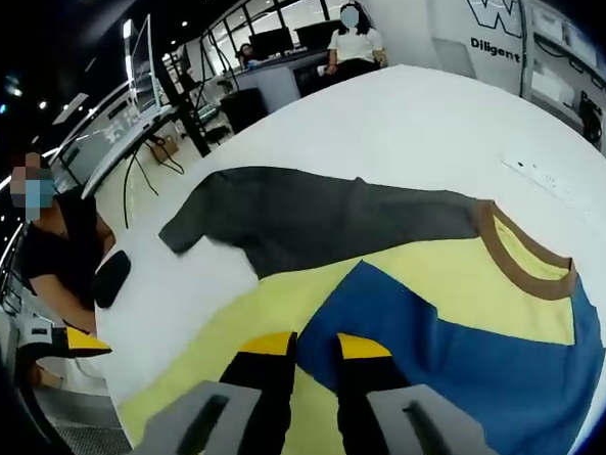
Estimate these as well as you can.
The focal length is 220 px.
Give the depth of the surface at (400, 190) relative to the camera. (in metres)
0.193 m
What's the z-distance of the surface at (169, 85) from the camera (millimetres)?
415 mm
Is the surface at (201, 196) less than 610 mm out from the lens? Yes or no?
yes
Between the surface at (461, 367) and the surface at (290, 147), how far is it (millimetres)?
321 mm
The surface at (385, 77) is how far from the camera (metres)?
0.498 m
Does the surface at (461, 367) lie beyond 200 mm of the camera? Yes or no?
no
